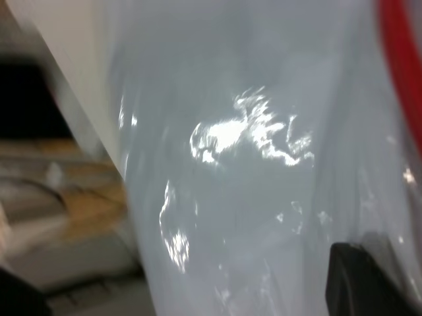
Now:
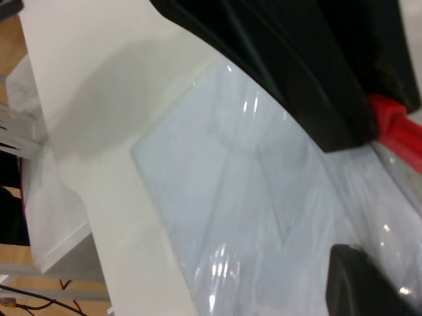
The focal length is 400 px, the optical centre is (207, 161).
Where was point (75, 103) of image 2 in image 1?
out of view
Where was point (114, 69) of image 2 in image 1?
out of view
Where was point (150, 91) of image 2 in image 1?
out of view
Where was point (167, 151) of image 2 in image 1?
out of view
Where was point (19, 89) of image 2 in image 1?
out of view
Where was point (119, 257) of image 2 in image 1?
[70, 67]
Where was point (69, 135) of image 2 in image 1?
out of view
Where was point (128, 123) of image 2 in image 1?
out of view
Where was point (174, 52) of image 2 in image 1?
out of view
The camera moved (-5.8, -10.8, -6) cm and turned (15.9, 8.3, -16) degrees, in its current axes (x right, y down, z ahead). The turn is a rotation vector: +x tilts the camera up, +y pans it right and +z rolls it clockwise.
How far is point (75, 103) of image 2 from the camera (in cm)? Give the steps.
Same point in image 1: out of view, so can't triangulate
Estimated depth ≈ 47.5 cm
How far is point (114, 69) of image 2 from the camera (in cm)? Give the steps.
Same point in image 1: out of view, so can't triangulate
Estimated depth ≈ 44.6 cm
